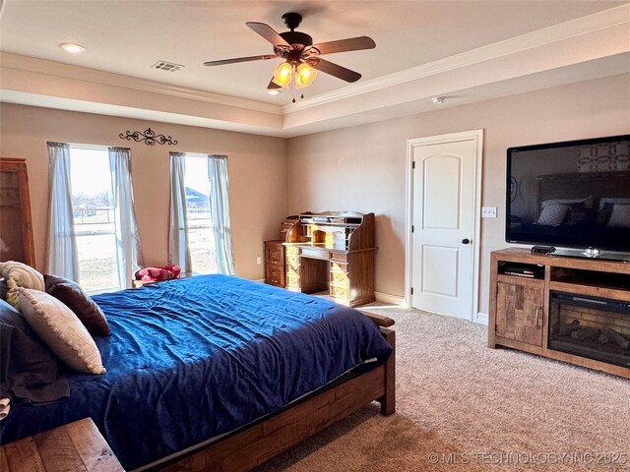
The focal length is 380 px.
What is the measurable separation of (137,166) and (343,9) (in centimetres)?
328

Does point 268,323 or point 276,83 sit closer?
point 268,323

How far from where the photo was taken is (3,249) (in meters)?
3.74

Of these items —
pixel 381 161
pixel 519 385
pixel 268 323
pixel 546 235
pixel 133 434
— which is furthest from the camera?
pixel 381 161

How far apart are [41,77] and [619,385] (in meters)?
5.54

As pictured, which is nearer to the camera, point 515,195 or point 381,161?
point 515,195

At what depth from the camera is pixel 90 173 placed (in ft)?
14.8

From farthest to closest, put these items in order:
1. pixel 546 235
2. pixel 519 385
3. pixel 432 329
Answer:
pixel 432 329 → pixel 546 235 → pixel 519 385

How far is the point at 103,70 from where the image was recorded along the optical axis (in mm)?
3863

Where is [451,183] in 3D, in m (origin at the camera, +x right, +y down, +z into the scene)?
(1.57, -0.61, 4.39)

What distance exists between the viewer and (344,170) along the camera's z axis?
5.52m

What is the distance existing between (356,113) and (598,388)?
3556 mm

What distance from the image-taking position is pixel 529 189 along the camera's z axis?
136 inches

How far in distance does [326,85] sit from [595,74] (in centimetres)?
256

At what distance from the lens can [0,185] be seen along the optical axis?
12.1 ft

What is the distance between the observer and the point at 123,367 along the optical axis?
166 cm

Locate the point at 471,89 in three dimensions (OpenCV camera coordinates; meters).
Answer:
(1.50, -1.40, 3.66)

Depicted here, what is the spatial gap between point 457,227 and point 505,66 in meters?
1.75

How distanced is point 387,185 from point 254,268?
8.13 feet

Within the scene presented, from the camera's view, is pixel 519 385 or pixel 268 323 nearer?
pixel 268 323

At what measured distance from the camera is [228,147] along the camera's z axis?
562 cm

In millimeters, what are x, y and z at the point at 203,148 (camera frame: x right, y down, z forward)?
(-1575, -1228, 5367)

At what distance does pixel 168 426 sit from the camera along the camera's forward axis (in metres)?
1.54
